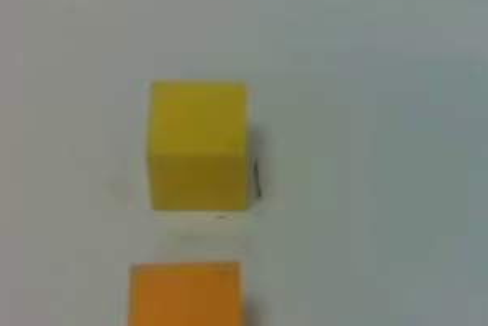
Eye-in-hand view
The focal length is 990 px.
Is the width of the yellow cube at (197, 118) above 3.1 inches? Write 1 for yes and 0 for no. 0
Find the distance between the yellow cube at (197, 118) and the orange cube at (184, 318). Estimated: 3.8 inches.
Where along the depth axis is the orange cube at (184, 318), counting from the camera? Roughly 14.0 inches from the viewpoint.
